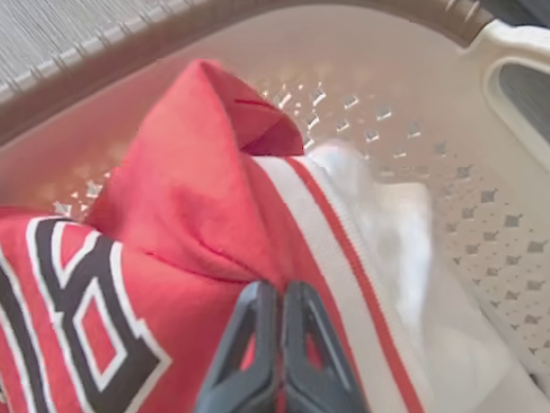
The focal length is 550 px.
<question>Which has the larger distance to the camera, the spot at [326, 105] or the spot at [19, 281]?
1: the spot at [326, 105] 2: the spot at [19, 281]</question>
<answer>1: the spot at [326, 105]</answer>
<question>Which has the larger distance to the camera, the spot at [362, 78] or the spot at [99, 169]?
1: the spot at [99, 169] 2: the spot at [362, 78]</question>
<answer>2: the spot at [362, 78]</answer>
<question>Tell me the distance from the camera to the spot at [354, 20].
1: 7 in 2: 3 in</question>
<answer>1: 7 in</answer>
